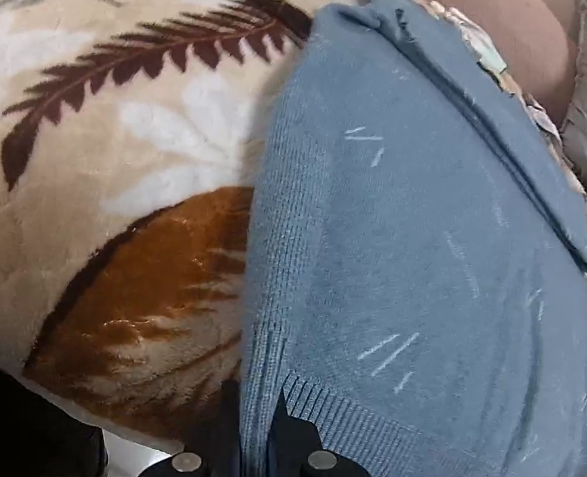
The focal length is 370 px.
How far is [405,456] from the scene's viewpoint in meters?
0.15

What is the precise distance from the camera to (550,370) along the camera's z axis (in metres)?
0.25

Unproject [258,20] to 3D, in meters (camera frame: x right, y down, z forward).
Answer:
(-0.018, -0.152, 0.220)

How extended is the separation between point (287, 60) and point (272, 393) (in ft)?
0.65

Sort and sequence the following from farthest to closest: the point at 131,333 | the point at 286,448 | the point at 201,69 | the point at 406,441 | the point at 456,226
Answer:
the point at 456,226 > the point at 201,69 > the point at 406,441 > the point at 131,333 > the point at 286,448

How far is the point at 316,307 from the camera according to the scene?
147 millimetres

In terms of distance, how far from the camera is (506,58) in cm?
57.3

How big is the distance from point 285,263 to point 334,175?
0.237 feet

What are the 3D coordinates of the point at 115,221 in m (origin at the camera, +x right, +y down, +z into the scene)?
(-0.066, -0.008, 0.126)

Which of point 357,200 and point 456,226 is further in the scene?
point 456,226

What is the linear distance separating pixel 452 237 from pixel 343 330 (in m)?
0.11

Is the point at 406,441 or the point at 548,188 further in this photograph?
the point at 548,188

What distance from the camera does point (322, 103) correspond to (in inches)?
7.12

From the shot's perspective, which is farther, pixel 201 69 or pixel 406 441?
pixel 201 69

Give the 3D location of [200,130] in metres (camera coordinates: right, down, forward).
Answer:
(-0.040, -0.050, 0.157)

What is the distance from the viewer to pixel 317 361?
0.14 metres

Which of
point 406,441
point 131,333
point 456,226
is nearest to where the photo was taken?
point 131,333

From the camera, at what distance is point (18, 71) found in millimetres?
120

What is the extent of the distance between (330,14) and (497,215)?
20.8cm

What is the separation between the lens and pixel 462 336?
194 millimetres

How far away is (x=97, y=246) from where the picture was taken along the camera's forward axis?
121mm

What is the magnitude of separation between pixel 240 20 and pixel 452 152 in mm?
179

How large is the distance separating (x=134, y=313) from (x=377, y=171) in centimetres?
14.7
